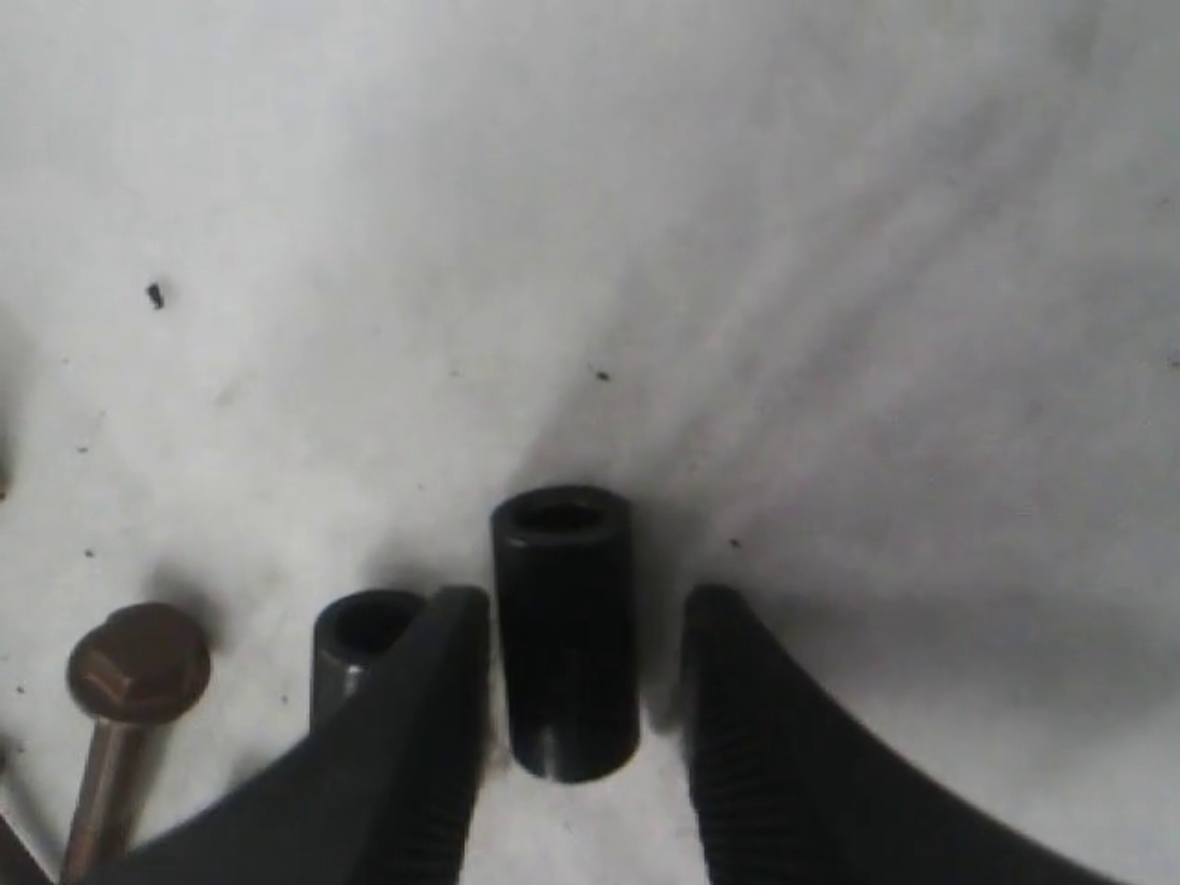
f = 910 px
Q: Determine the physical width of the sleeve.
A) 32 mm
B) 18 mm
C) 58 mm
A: B
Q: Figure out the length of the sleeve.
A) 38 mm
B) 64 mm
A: A
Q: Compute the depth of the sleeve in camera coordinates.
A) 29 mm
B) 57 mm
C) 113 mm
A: C
